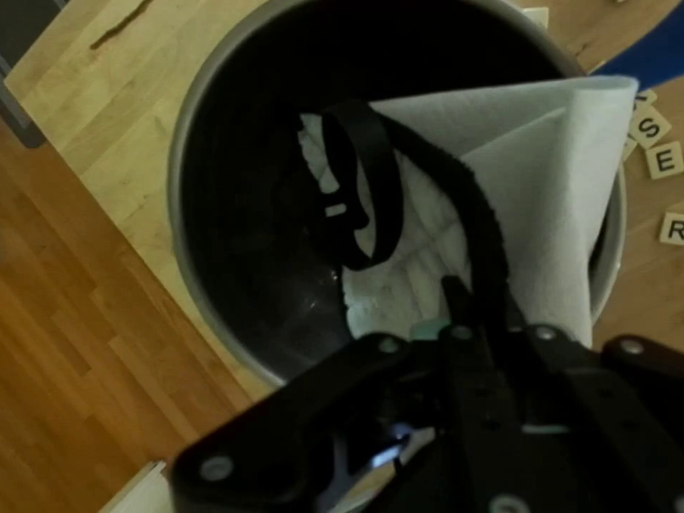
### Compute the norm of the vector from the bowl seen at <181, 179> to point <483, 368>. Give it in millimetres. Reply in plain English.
The bowl seen at <181, 179> and point <483, 368> are 202mm apart.

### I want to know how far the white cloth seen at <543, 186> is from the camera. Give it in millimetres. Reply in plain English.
The distance between the lens and the white cloth seen at <543, 186> is 150mm.

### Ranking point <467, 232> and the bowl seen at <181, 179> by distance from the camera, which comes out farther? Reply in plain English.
In terms of distance to the camera, between point <467, 232> and the bowl seen at <181, 179> the larger belongs to the bowl seen at <181, 179>.

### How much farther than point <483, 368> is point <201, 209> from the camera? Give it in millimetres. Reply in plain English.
The additional distance from the camera to point <201, 209>, beyond point <483, 368>, is 175mm.

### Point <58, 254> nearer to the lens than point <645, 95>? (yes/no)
no

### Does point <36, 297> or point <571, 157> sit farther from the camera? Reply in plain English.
Depth comparison of point <36, 297> and point <571, 157>: the farther is point <36, 297>.

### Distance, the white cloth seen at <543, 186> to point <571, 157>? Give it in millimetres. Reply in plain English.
Going straight from the white cloth seen at <543, 186> to point <571, 157> covers 11mm.

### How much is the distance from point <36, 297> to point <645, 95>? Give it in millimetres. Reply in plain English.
Taking depth into account, point <36, 297> and point <645, 95> are 1828mm apart.

